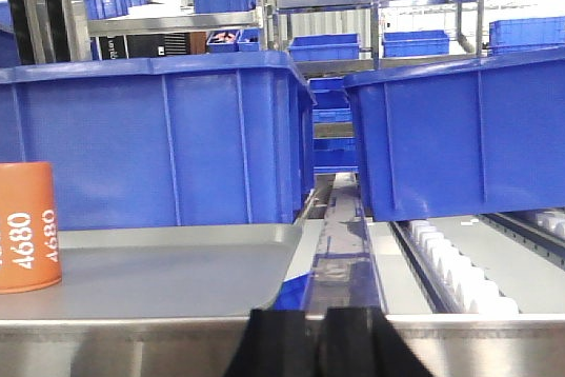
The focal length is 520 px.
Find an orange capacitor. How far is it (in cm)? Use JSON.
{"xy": [19, 229], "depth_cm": 32.5}
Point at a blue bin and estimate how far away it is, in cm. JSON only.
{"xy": [133, 145], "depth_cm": 47.1}
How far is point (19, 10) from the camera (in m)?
0.864
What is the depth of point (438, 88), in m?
0.575
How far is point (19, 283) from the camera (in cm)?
32.8
